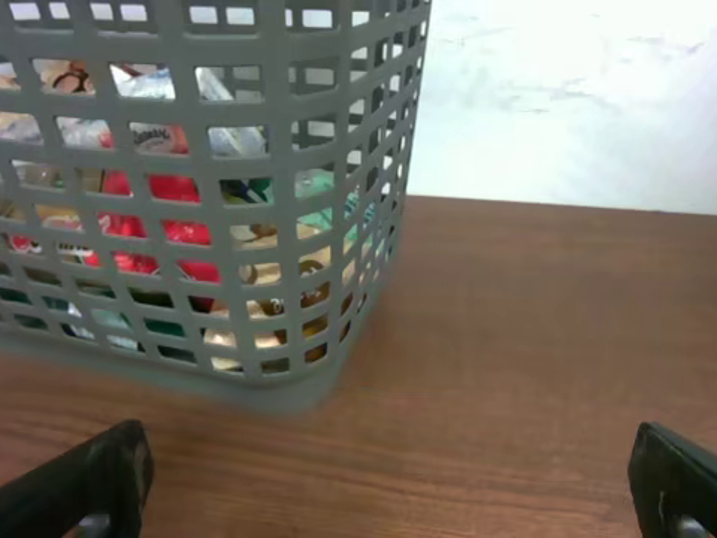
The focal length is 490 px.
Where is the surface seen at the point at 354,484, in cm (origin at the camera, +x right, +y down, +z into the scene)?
(-0.2, 12.2, 27.5)

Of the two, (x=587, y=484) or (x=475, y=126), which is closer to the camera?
(x=587, y=484)

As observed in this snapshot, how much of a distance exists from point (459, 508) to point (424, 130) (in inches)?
17.21

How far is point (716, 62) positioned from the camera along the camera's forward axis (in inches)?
18.91

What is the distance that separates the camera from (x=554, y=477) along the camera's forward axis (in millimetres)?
273

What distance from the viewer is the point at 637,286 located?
1.422ft

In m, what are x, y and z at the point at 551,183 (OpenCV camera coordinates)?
(0.240, -0.106, 0.584)

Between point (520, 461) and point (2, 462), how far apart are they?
307 millimetres

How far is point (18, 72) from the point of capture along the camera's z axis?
193mm

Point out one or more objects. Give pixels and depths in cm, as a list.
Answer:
- white wall (620, 103): 52.1 cm

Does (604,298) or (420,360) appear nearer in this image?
(420,360)

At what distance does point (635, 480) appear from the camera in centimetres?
9.0

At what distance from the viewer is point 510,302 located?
41.8cm

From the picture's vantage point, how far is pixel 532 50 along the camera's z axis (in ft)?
1.673

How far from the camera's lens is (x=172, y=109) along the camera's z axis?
18.7 centimetres

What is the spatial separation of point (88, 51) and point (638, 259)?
48.9 cm

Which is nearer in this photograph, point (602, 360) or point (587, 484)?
point (587, 484)
